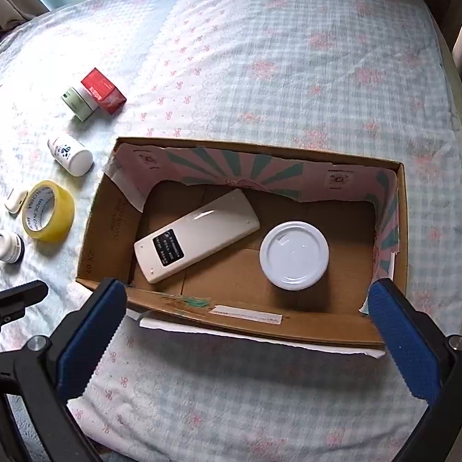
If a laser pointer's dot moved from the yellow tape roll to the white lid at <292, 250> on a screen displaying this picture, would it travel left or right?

right

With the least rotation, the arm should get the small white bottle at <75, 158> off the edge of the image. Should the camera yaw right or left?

right

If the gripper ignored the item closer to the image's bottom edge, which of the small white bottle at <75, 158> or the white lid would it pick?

the small white bottle

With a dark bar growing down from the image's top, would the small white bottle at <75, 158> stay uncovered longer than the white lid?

no

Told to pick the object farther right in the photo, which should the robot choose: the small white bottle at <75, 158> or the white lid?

the white lid

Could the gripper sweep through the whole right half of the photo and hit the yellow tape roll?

no

